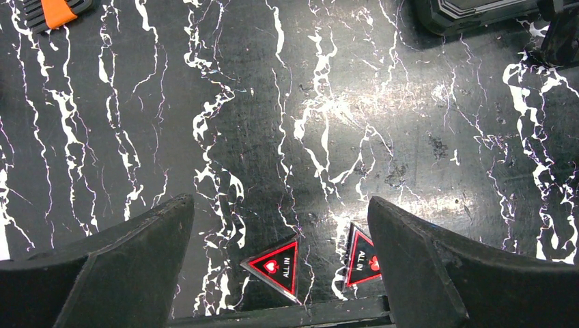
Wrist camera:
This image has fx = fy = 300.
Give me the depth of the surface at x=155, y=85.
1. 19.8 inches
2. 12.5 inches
2. 12.5 inches
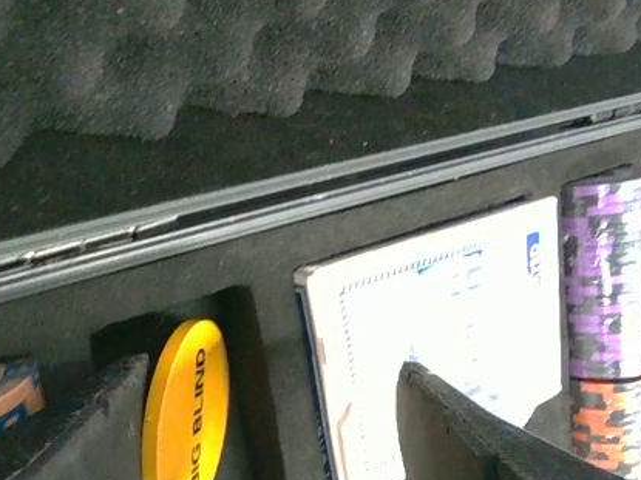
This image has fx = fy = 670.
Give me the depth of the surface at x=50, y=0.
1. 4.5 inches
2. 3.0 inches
1. 4.5 inches
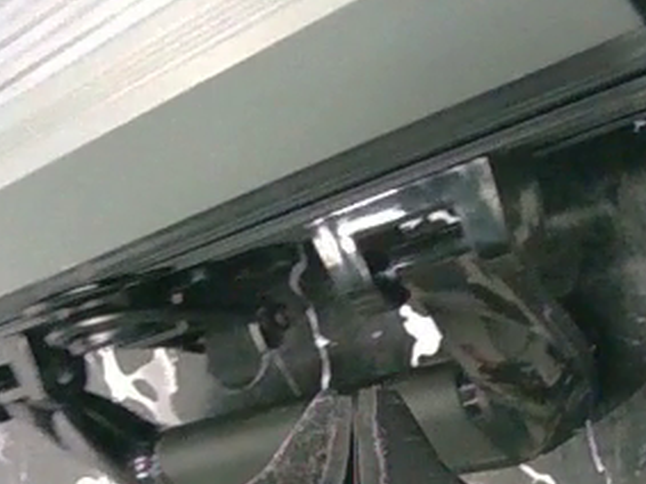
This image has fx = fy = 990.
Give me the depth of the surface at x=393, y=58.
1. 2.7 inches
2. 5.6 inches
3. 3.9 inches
3. 3.9 inches
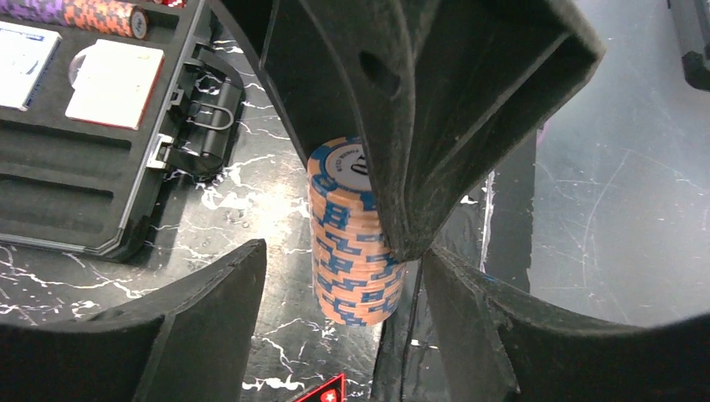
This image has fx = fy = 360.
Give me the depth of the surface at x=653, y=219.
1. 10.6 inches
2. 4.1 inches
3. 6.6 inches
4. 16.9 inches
4. 16.9 inches
